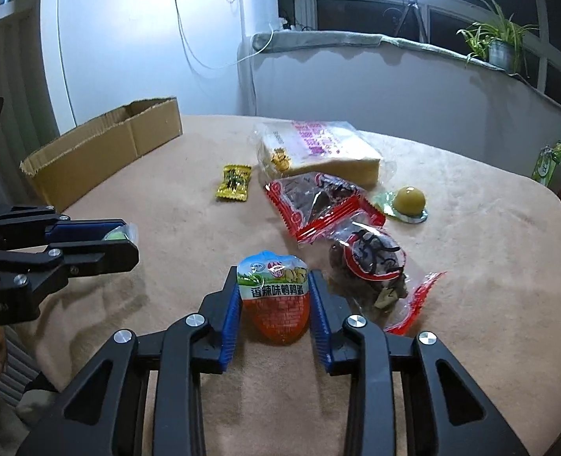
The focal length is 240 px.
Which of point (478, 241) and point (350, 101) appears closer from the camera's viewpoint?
point (478, 241)

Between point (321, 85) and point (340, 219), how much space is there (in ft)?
2.309

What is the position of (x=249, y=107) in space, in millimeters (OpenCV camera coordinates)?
(-113, -447, 815)

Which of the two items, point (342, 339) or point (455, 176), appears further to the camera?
point (455, 176)

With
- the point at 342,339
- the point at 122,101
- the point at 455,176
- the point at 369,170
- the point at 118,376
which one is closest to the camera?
the point at 118,376

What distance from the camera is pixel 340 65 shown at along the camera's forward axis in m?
0.608

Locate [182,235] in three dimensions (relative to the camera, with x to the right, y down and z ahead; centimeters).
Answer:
(-7.4, 0.6, 17.4)

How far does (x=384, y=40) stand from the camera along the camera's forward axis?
49.4 centimetres

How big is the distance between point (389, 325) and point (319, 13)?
1.664m

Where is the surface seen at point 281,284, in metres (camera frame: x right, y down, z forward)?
(0.000, 0.027, 0.115)

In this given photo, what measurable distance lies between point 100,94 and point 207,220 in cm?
41.1

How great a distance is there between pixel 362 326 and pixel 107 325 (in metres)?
0.140

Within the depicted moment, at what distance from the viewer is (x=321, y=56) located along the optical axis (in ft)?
2.009

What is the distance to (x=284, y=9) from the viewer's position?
90.8cm

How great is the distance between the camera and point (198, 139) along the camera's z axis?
1.092 ft

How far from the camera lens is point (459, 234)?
16.5cm

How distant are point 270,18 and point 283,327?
3.644ft

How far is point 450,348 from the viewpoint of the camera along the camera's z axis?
3.82 inches

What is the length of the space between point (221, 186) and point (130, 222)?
0.092 metres

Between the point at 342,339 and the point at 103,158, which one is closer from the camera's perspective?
the point at 342,339

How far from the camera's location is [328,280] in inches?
5.49

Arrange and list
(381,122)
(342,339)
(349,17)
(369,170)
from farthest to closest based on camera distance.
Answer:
(349,17) > (381,122) > (369,170) > (342,339)

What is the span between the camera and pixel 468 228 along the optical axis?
169 millimetres
